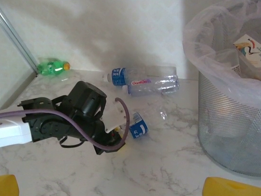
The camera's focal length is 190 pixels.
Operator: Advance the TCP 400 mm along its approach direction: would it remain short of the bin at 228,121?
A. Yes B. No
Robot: B
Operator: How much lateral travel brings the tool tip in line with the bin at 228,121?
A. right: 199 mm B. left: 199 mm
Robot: A
